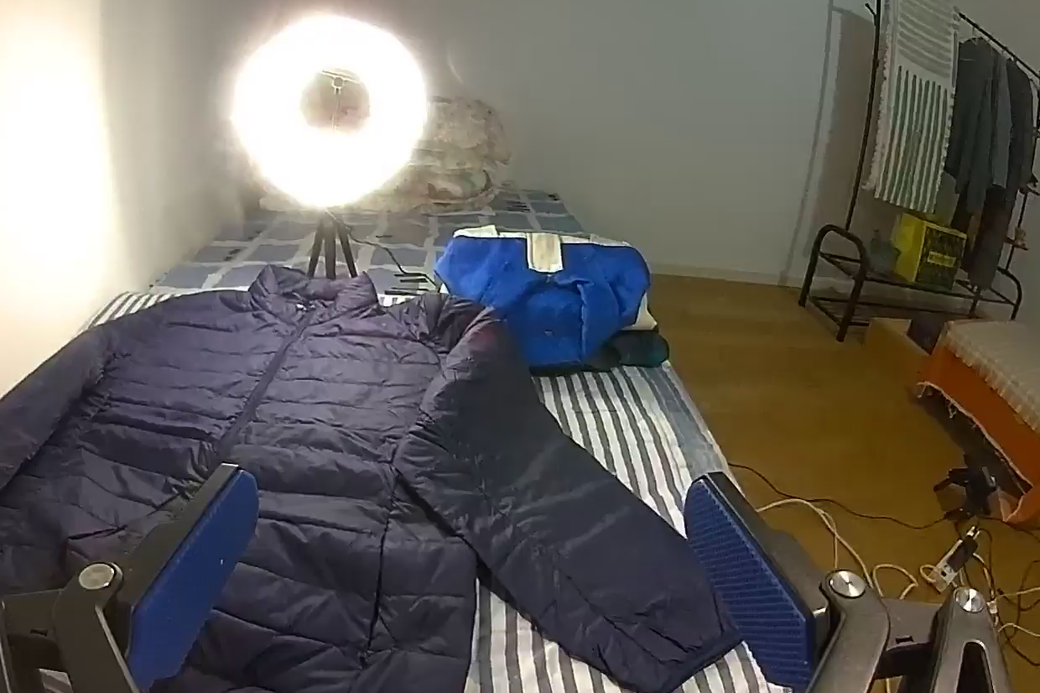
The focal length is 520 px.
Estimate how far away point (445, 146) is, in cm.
134.5
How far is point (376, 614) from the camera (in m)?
0.34
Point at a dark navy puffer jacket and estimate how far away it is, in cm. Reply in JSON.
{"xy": [404, 453], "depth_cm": 49.4}
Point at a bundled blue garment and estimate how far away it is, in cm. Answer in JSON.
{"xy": [563, 294], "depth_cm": 70.0}
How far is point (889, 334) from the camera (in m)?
1.36
